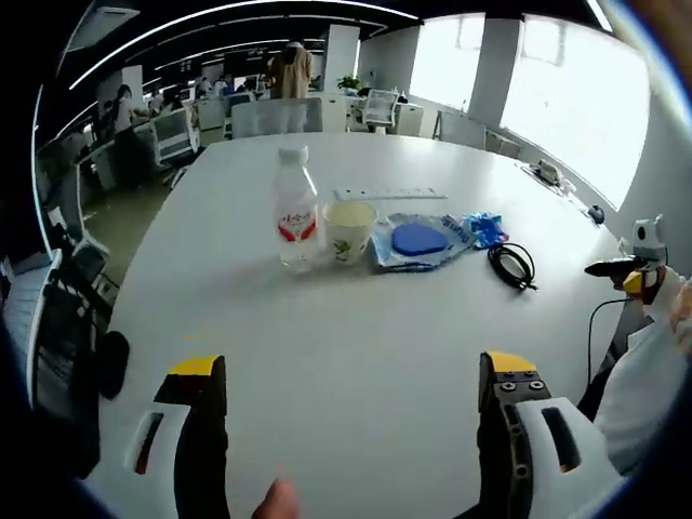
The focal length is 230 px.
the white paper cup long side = 0.09 meters.
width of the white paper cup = 0.06 meters.
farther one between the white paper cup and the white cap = The white paper cup.
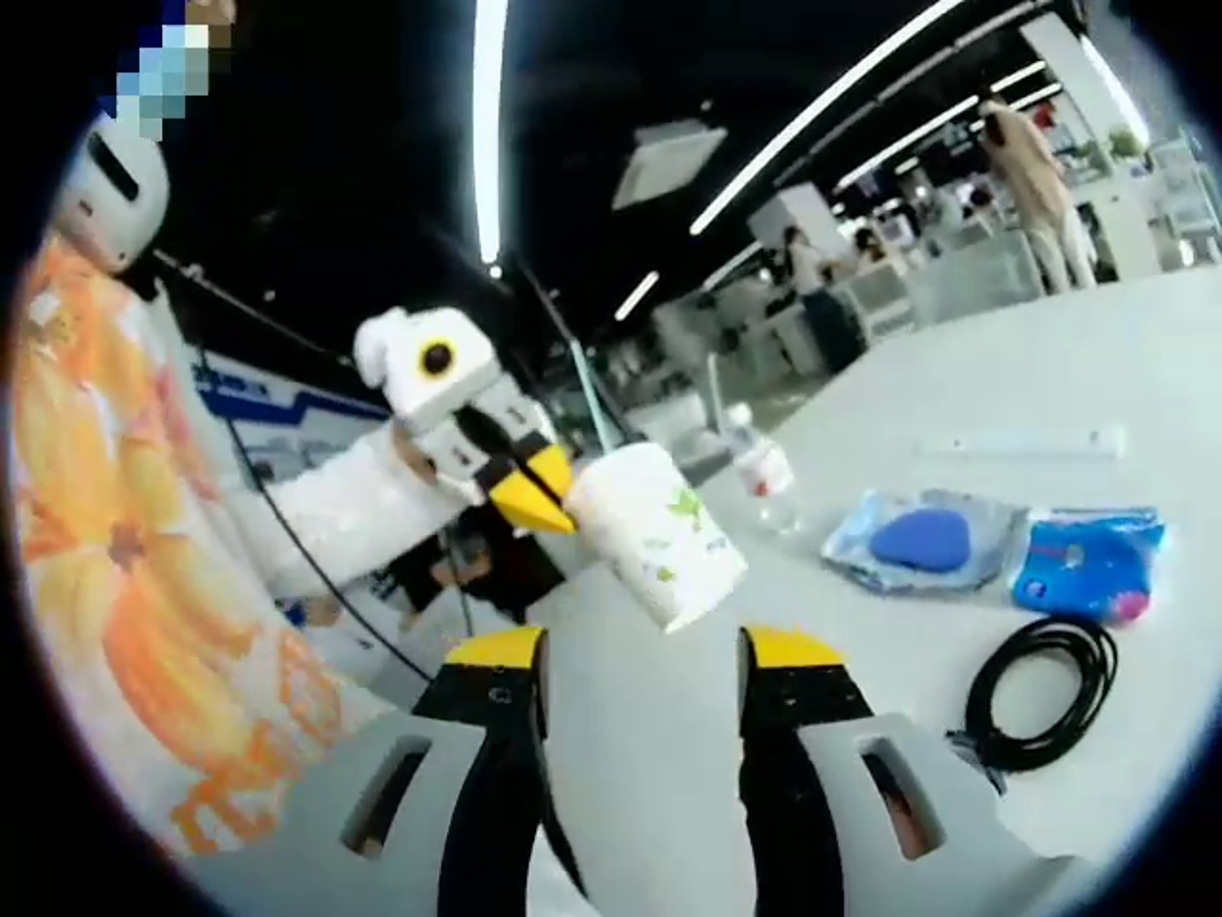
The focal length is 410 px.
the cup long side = 0.09 meters.
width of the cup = 0.05 meters.
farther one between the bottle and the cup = The bottle.
